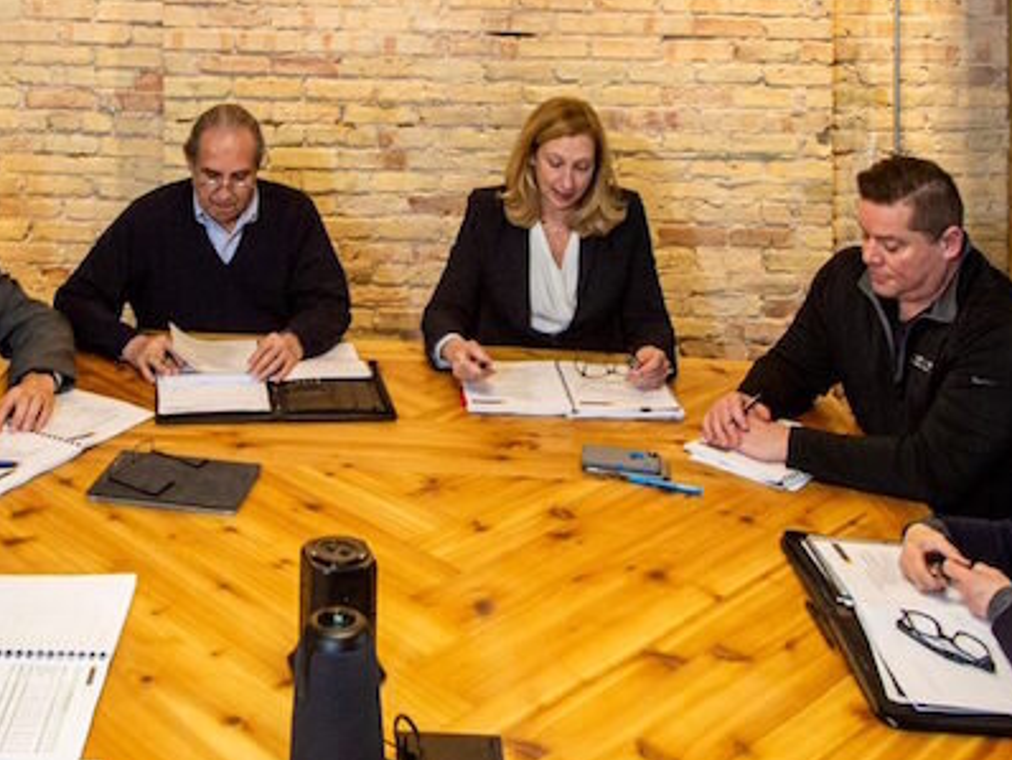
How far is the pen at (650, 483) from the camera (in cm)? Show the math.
Opposite edges: (585, 465), (703, 492)
Real span across the line of sight ≈ 22.3 cm
Span in the image = √((703 - 585)² + (492 - 465)²) = 121 px
Focal length ≈ 1590 px
Distance = focal length · real span / span in the image = 1590 · 22.3 / 121 = 293.0 cm
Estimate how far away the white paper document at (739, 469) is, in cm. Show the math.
Opposite edges: (683, 448), (808, 483)
Real span across the line of sight ≈ 24.7 cm
Span in the image = √((808 - 683)² + (483 - 448)²) = 130 px
Distance = focal length · real span / span in the image = 1590 · 24.7 / 130 = 302.1 cm
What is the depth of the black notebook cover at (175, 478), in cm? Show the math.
Opposite edges: (101, 473), (252, 491)
Real span across the line of sight ≈ 27.4 cm
Span in the image = √((252 - 101)² + (491 - 473)²) = 152 px
Distance = focal length · real span / span in the image = 1590 · 27.4 / 152 = 286.6 cm
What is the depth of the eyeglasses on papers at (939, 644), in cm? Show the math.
Opposite edges: (897, 618), (996, 665)
Real span across the line of sight ≈ 15.5 cm
Span in the image = √((996 - 897)² + (665 - 618)²) = 110 px
Distance = focal length · real span / span in the image = 1590 · 15.5 / 110 = 224.0 cm
